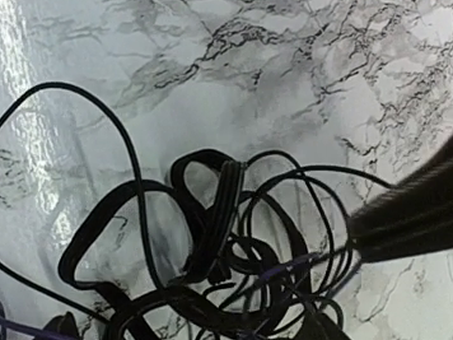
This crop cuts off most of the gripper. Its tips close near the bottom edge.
To point straight at the dark wedge seen at (432, 195), the robot's hand shifts in its camera picture up.
Compared with the jaws, the dark wedge seen at (432, 195) is off to the right.
